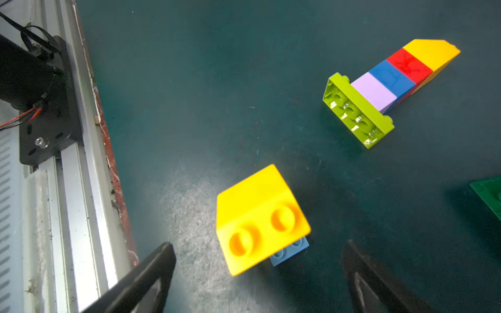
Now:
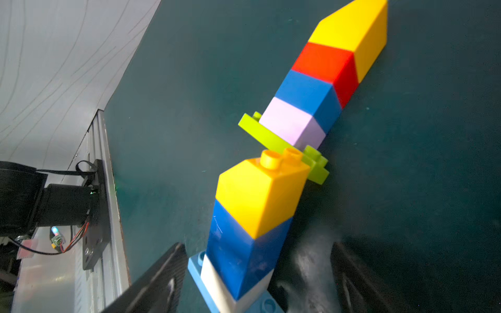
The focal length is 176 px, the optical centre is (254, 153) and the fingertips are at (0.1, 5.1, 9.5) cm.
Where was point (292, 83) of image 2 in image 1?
[385, 68]
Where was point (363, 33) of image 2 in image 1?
[442, 63]
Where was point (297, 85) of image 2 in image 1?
[389, 73]
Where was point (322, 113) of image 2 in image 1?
[400, 98]
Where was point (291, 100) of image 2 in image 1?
[382, 81]
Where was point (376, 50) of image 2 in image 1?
[436, 74]
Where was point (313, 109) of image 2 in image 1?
[399, 94]
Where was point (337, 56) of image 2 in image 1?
[421, 68]
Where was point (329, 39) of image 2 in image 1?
[418, 54]
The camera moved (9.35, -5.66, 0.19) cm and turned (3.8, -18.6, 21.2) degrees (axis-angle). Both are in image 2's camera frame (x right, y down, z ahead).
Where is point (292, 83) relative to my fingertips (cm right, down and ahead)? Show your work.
Match in image 1: (385, 68)
Lens distortion: small
Corrected for the turn = (385, 68) rotated by (-3.8, 18.6, -21.2) degrees = (437, -8)
Shift in x = 437 − 292 = 145 px
Pixels from centre = 437 − 254 = 183 px
Depth = (focal length × move right − pixels from centre × move ahead) / shift = (176 × 9.35 − 183 × 0.19) / 145 = (1645.6 − 34.77) / 145 = 1610.83 / 145 = 11.1 cm
Right of the camera ≈ 2.4 cm
Down from the camera ≈ -4.2 cm
Offset = (right, down, depth) − fingertips = (2.4, -4.2, 11.1) − (0.1, 5.1, 9.5) = (2.3, -9.3, 1.6) cm
Between the fingers? no
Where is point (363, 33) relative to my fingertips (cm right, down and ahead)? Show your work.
Match in image 1: (442, 63)
Lens distortion: small
Corrected for the turn = (442, 63) rotated by (-3.8, 18.6, -21.2) degrees = (532, -67)
Shift in x = 532 − 363 = 169 px
Pixels from centre = 532 − 254 = 278 px
Depth = (focal length × move right − pixels from centre × move ahead) / shift = (176 × 9.35 − 278 × 0.19) / 169 = (1645.6 − 52.82) / 169 = 1592.78 / 169 = 9.4 cm
Right of the camera ≈ 5.9 cm
Down from the camera ≈ -6.1 cm
Offset = (right, down, depth) − fingertips = (5.9, -6.1, 9.4) − (0.1, 5.1, 9.5) = (5.8, -11.2, -0.1) cm
Between the fingers? no
